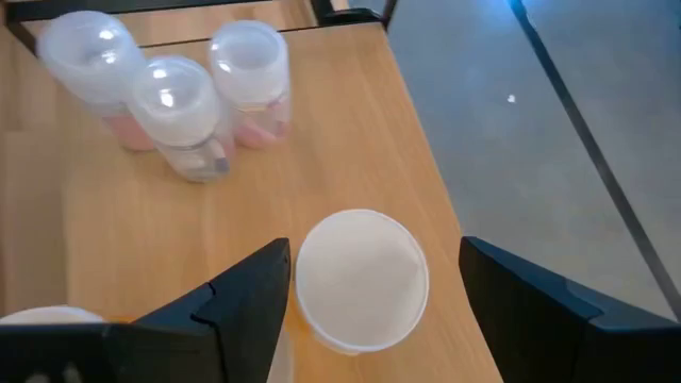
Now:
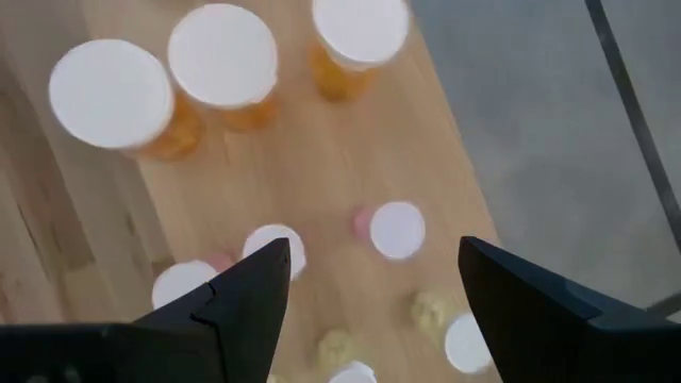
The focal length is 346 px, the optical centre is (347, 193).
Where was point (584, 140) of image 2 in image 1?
[599, 280]
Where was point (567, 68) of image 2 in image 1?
[573, 205]
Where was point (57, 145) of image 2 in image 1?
[8, 306]
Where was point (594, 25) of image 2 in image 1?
[593, 166]
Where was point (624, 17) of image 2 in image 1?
[620, 162]
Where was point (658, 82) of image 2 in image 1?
[665, 224]
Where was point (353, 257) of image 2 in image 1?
out of view
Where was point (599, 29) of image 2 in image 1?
[599, 170]
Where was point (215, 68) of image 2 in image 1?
hidden
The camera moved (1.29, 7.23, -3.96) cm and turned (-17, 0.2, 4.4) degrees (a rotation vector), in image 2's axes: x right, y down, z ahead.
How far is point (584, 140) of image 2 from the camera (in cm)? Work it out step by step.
Same point in image 1: (599, 280)
Lens distortion: small
Without the rotation = (599, 280) rotated by (17, -0.2, -4.4) degrees = (594, 157)
Parallax in y = 157 - 140 = 17 px
Pixels from centre = 157 - 193 = -36 px
Depth = (focal length * move down - pixels from centre * move ahead) / parallax = (346 * 7.23 - (-36) * (-3.96)) / 17 = (2501.58 - 142.56) / 17 = 2359.02 / 17 = 138.8 cm
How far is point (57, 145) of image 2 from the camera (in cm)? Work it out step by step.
Same point in image 1: (8, 306)
Lens distortion: small
Without the rotation = (8, 306) rotated by (17, -0.2, -4.4) degrees = (31, 224)
Parallax in y = 224 - 145 = 79 px
Pixels from centre = 224 - 193 = 31 px
Depth = (focal length * move down - pixels from centre * move ahead) / parallax = (346 * 7.23 - 31 * (-3.96)) / 79 = (2501.58 - (-122.76)) / 79 = 2624.34 / 79 = 33.2 cm
